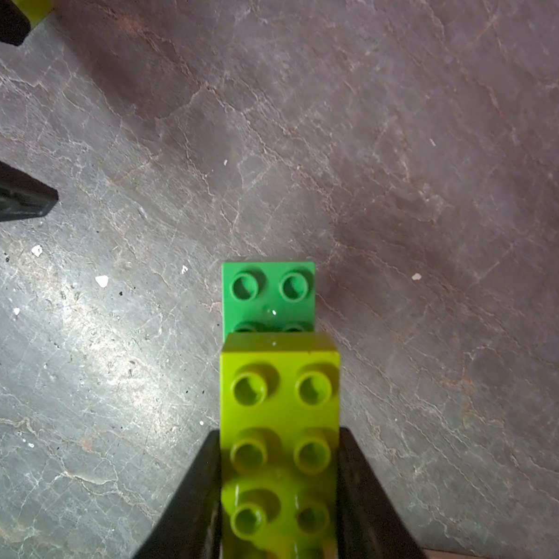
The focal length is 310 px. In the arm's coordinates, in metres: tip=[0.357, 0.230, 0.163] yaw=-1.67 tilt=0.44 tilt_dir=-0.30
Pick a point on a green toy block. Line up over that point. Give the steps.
Green toy block: pixel (279, 369)
Where the gripper would land: (275, 452)
Gap right in the image ≈ -0.001 m
Gap up in the image ≈ 0.028 m
Image right, in the arm's axes = (cos(yaw), sin(yaw)) = (cos(-1.67), sin(-1.67)) = (-0.099, -0.995)
Image up, in the arm's axes = (-sin(yaw), cos(yaw)) = (0.995, -0.099)
Move = gap right × image right + gap up × image up = -0.001 × (-0.099, -0.995) + 0.028 × (0.995, -0.099) = (0.028, -0.002) m
Goal = tip + move = (0.357, 0.230) + (0.028, -0.002) = (0.385, 0.228) m
Distance to move = √(0.028² + (-0.002)²) = 0.028 m
Lined up to begin with (within 0.02 m)? 0.028 ≥ 0.02, so no
